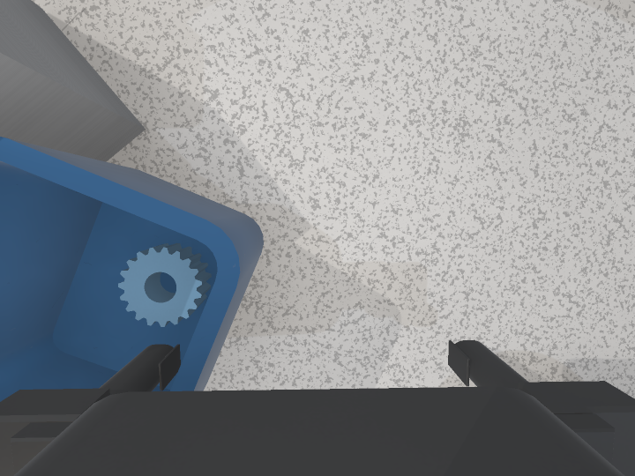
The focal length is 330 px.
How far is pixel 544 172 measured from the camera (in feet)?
0.50

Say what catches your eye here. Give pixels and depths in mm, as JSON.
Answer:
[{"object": "bin", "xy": [85, 261], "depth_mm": 139}, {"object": "gear", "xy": [152, 291], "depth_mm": 132}]

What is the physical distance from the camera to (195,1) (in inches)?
5.34

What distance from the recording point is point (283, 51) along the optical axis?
140mm

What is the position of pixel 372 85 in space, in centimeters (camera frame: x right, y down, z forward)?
(2.4, -6.6, 14.4)

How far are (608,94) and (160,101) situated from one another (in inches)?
7.86

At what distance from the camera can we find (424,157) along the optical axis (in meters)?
0.15

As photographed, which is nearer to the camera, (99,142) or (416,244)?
(99,142)

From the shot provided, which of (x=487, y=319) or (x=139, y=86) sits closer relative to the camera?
(x=139, y=86)

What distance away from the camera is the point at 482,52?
0.478ft

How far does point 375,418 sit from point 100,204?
0.441ft

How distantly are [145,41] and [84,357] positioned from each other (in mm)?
135

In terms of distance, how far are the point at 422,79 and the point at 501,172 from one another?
5.5 centimetres

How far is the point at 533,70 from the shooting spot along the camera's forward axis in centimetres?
14.8

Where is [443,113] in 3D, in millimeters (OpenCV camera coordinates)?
(56, -55, 147)

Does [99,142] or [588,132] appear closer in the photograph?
[99,142]

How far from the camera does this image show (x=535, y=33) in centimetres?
14.6

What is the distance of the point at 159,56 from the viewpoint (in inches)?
5.37
